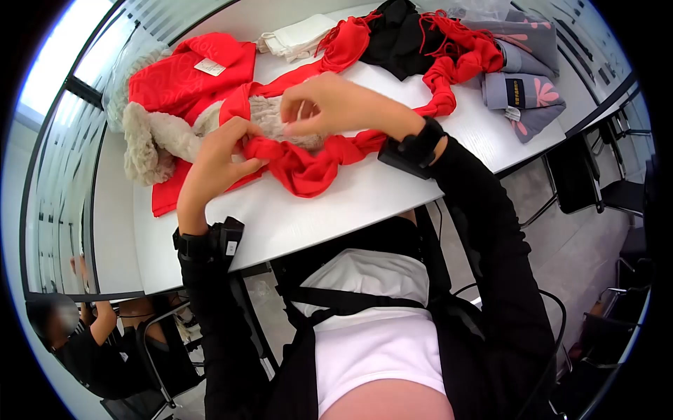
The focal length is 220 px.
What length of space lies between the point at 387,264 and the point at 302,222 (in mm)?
175

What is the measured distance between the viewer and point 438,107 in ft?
0.846

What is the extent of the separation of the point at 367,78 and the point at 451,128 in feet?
0.520

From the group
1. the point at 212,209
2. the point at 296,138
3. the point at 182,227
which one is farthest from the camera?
the point at 212,209

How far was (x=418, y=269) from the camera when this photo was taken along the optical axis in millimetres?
379

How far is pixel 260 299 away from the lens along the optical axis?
0.906m

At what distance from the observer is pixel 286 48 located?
319 mm

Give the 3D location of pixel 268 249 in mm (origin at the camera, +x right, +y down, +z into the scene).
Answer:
(-89, 59, 294)

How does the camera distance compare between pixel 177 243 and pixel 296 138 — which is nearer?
pixel 177 243

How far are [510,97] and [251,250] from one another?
46.8 cm

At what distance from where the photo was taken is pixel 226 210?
307mm

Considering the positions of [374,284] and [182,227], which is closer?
[182,227]

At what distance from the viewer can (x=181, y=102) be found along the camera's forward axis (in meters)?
0.305

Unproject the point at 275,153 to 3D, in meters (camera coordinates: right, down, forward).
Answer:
(-0.073, -0.071, 0.268)

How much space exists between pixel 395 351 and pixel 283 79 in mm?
429

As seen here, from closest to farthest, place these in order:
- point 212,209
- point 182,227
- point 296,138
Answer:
point 182,227 < point 296,138 < point 212,209

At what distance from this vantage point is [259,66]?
365 mm

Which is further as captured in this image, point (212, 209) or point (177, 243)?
point (212, 209)

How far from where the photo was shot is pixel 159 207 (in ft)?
1.072

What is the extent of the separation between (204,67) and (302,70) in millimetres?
195

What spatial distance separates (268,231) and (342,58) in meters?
0.307

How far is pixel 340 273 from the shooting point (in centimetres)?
35.9

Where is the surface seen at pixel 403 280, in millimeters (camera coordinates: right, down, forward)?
(123, 123, 337)
